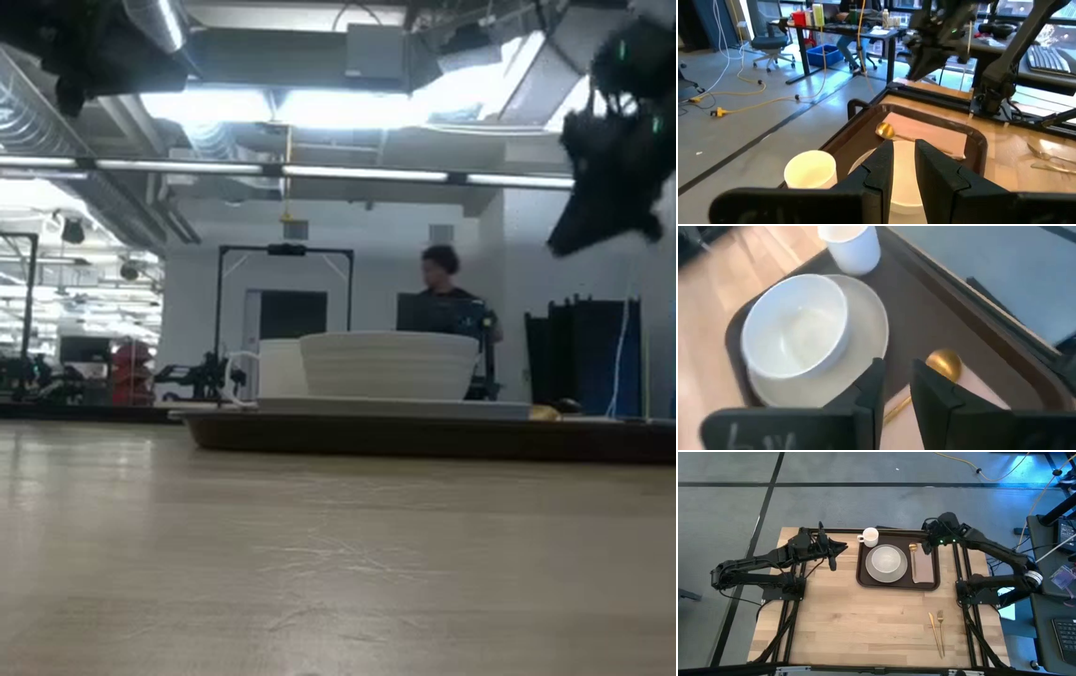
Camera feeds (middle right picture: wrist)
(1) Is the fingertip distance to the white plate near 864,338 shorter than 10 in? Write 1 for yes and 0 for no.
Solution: 1
